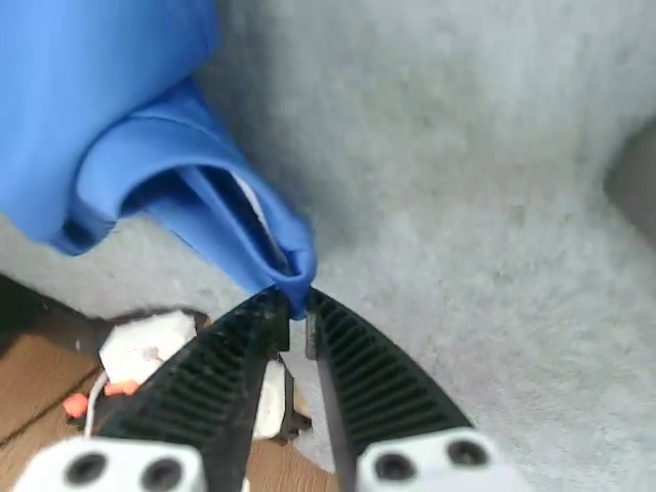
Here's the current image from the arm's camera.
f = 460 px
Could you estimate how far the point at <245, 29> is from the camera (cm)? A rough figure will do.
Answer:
15
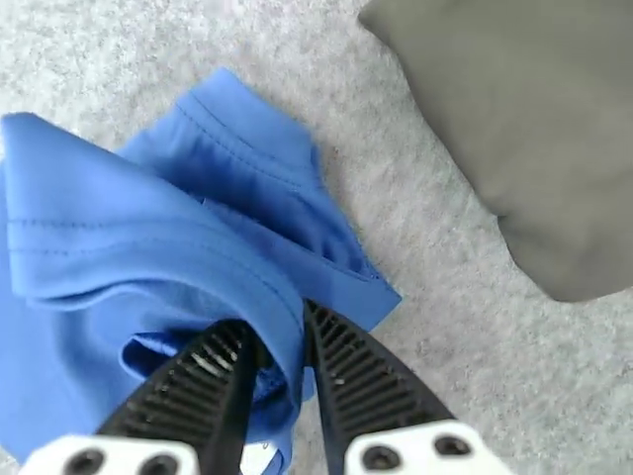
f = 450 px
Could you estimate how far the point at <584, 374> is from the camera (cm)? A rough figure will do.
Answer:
21
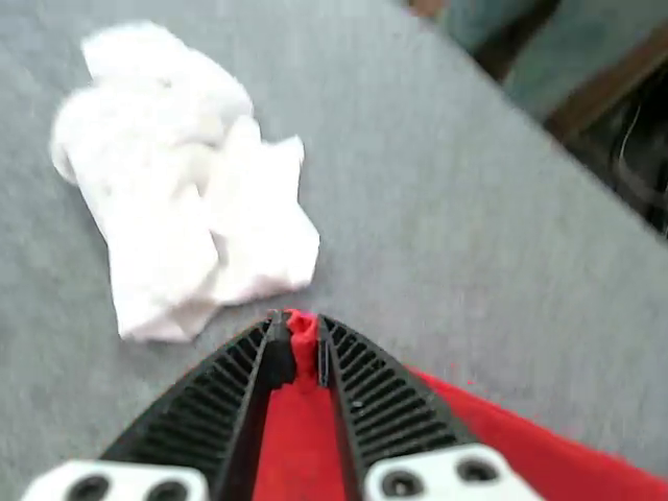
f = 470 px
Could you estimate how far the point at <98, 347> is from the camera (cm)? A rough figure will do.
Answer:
31
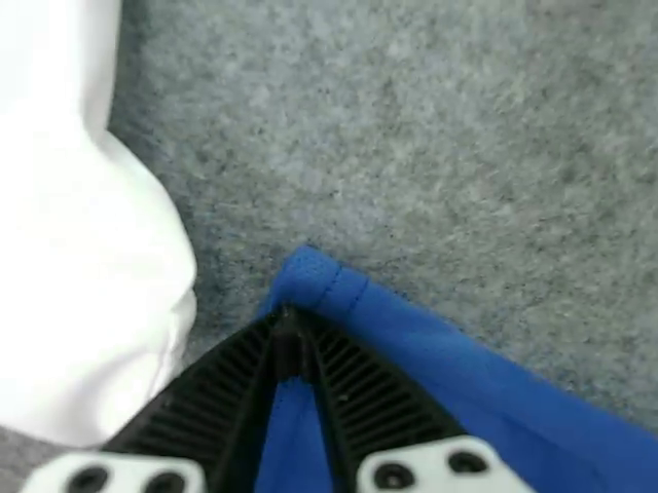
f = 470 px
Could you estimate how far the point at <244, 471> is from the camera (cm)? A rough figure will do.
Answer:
9
